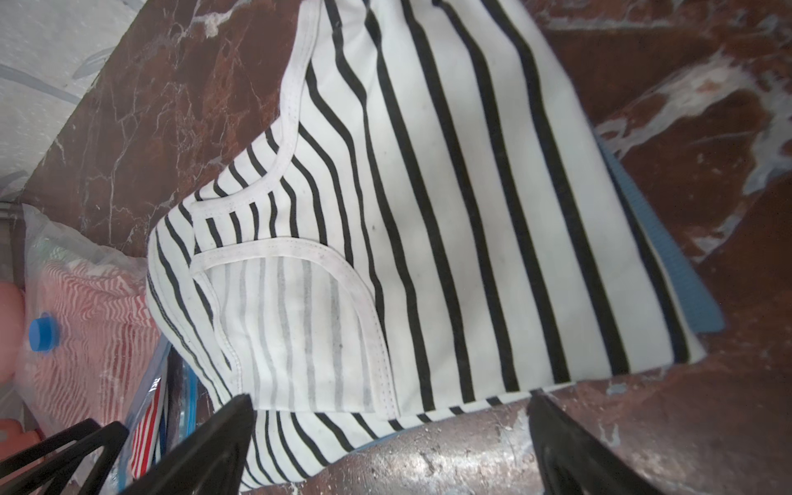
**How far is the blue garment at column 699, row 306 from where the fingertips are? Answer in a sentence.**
The distance from the fingertips to the blue garment at column 699, row 306 is 4.8 in.

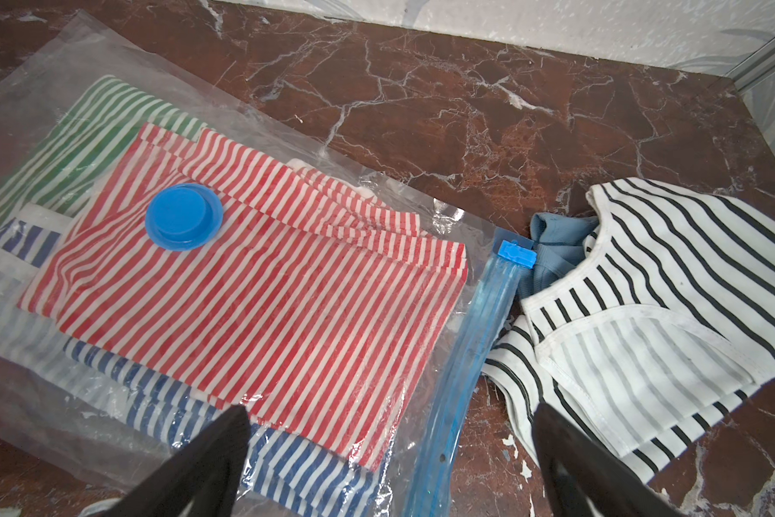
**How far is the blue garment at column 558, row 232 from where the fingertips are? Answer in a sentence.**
The distance from the fingertips to the blue garment at column 558, row 232 is 11.0 in.

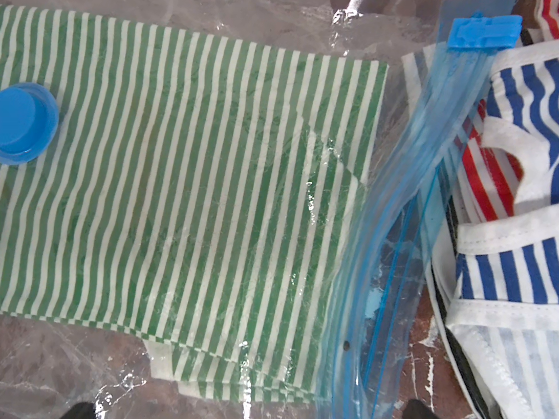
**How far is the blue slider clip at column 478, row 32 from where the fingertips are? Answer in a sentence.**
The distance from the fingertips to the blue slider clip at column 478, row 32 is 8.0 in.

